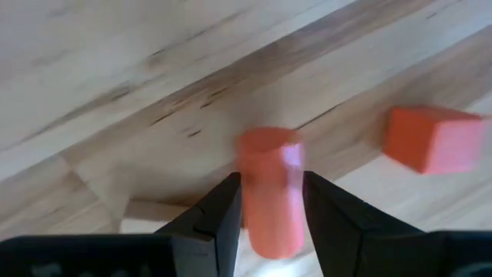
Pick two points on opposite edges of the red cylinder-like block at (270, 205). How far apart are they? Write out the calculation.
Real span ≈ 6.5 cm
Opposite edges: (269, 127), (272, 257)
Span in pixels = √((272 - 269)² + (257 - 127)²) = 130 px
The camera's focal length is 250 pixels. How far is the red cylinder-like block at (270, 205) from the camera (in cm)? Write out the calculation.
Depth = focal length · real span / span in pixels = 250 · 6.5 / 130 = 12.5 cm
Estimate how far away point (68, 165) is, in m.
0.12
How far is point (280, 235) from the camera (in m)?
0.12
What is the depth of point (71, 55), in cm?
10.3
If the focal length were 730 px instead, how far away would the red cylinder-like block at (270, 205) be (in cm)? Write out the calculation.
Depth = focal length · real span / span in pixels = 730 · 6.5 / 130 = 36.5 cm
